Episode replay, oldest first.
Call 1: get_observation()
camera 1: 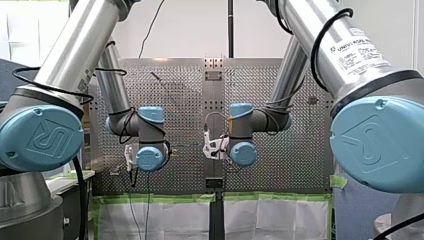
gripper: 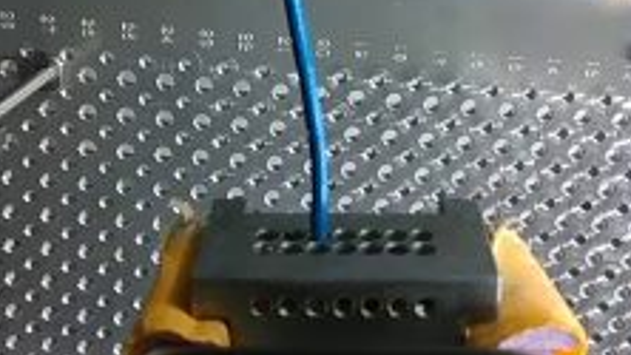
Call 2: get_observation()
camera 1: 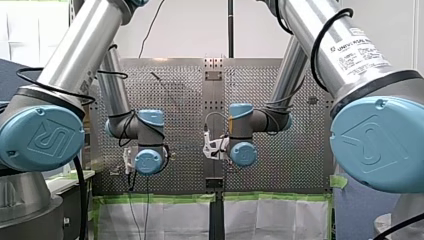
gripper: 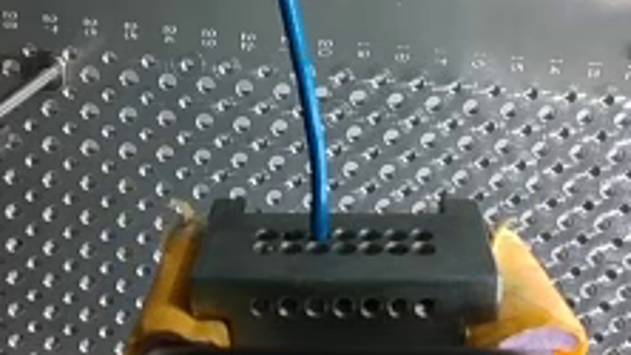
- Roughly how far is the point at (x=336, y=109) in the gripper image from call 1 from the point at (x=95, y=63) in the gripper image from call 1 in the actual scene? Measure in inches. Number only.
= 5.0
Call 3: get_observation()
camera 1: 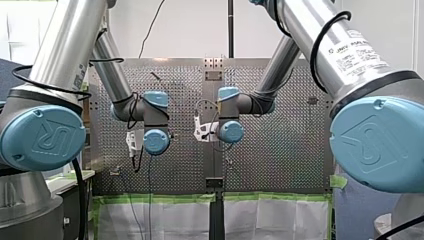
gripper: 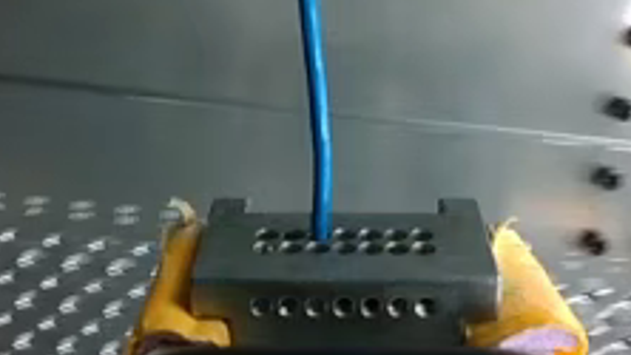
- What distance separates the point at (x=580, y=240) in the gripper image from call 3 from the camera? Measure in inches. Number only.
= 14.8
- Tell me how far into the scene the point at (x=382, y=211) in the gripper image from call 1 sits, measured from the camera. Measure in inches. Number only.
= 18.5
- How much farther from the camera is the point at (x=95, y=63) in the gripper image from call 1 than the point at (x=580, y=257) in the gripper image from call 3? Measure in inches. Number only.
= 2.5
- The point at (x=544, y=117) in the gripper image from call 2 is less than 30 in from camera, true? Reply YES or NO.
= YES
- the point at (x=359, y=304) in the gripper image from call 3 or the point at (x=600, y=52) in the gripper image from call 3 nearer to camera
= point at (x=359, y=304) in the gripper image from call 3
